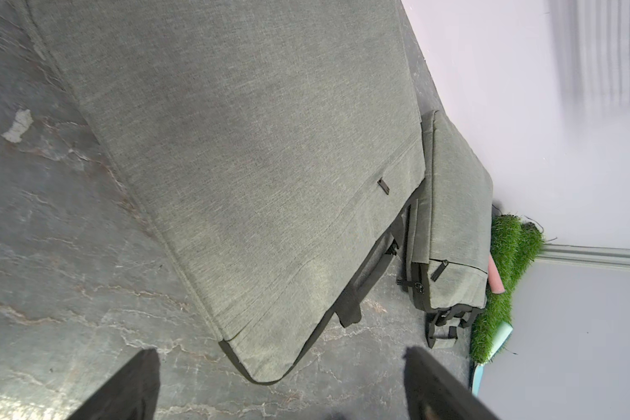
Up or down from the gripper's aim in the wrist cam: how far to the laptop bag located at column 239, row 154? (in centimetres) Roughly is fine.
Up: 3 centimetres.
What's the approach distance from the fingertips to the laptop bag located at column 239, row 154? (in centimetres) Roughly is fine.
Approximately 13 centimetres.
State whether the laptop bag located at column 239, row 154 appears left or right of the gripper.
Left.
